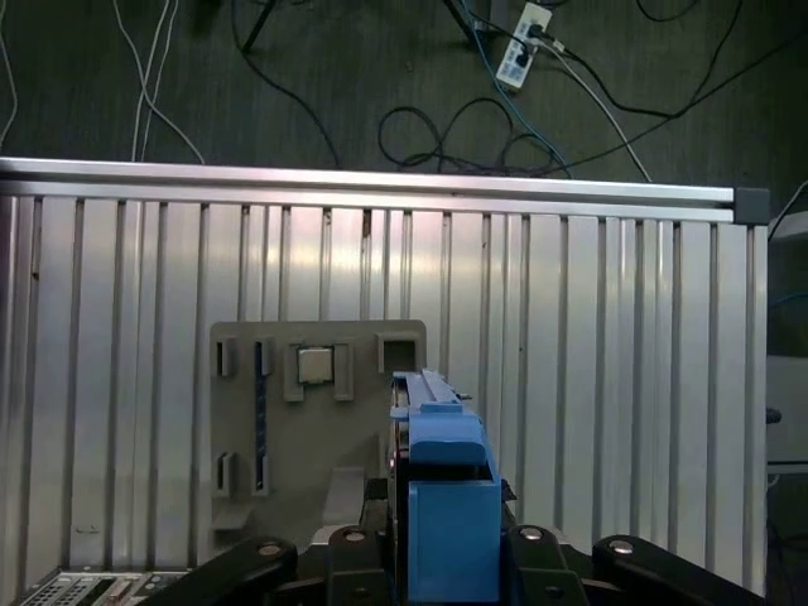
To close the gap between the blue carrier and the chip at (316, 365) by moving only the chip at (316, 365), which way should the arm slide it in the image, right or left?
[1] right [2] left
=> [1]
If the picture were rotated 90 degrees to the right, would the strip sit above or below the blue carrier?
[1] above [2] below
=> [1]
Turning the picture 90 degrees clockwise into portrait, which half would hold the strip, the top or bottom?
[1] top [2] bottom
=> [1]
